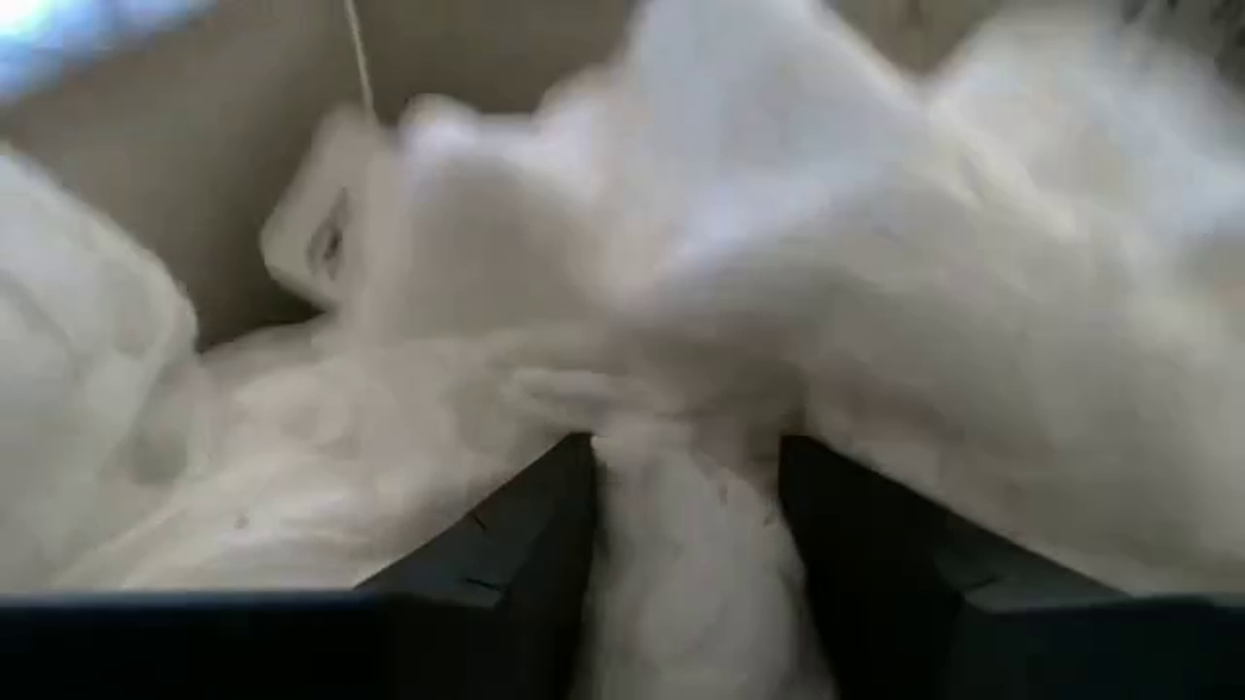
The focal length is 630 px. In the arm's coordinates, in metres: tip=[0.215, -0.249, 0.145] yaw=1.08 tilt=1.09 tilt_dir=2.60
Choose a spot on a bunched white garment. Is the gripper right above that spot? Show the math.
Bunched white garment: at (662, 389)
Where the gripper would land: (693, 460)
Gap right in the image ≈ -0.008 m
Gap up in the image ≈ 0.002 m
Image right, in the arm's axes = (cos(yaw), sin(yaw)) = (cos(1.08), sin(1.08)) = (0.471, 0.882)
Image up, in the arm's axes = (-sin(yaw), cos(yaw)) = (-0.882, 0.471)
Move = gap right × image right + gap up × image up = -0.008 × (0.471, 0.882) + 0.002 × (-0.882, 0.471) = (-0.006, -0.006) m
New position = tip + move = (0.215, -0.249) + (-0.006, -0.006) = (0.209, -0.255) m
Length of the move = √((-0.006)² + (-0.006)²) = 0.008 m
Lined up (within 0.02 m)? 0.008 < 0.02, so yes
